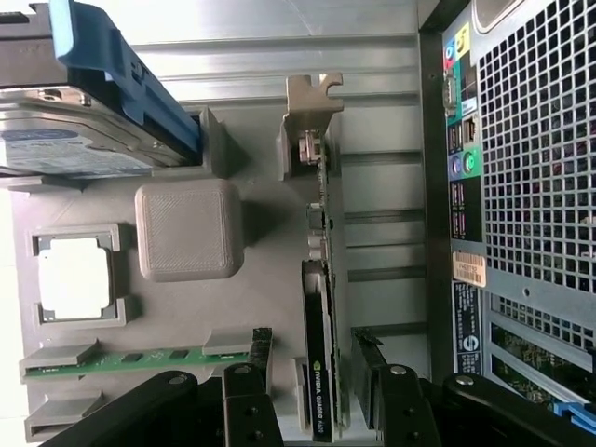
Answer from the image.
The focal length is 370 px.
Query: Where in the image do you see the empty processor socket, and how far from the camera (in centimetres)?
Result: I don't see any empty processor socket in this image.
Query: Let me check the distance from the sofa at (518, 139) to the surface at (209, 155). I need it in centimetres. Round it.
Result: No sofa in view, so I can't say.
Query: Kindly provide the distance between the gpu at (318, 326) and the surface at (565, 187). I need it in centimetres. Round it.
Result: 12 cm.
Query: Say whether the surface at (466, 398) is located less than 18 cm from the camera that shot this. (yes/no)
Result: Yes.
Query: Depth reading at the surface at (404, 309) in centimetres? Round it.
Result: 25 cm.
